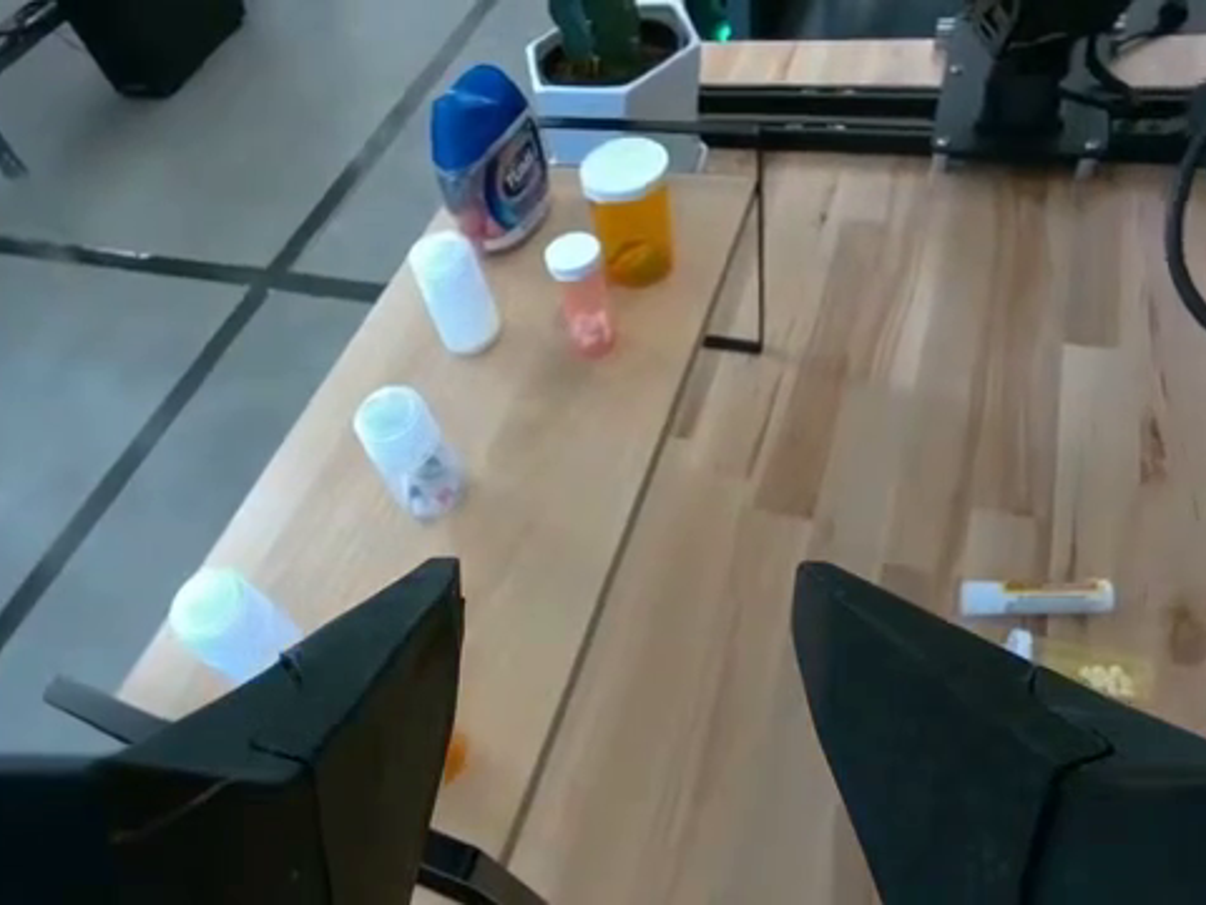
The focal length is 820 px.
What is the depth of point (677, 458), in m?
0.56
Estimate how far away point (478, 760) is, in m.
0.31
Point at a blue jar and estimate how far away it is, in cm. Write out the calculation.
Location: (486, 154)
Edges: (464, 72), (513, 246)
Size in the image = √((513 − 464)² + (246 − 72)²) = 181 px
True size ≈ 9.6 cm
Distance from the camera = focal length × true size / size in the image = 820 × 9.6 / 181 = 43.5 cm
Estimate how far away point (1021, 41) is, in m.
0.59
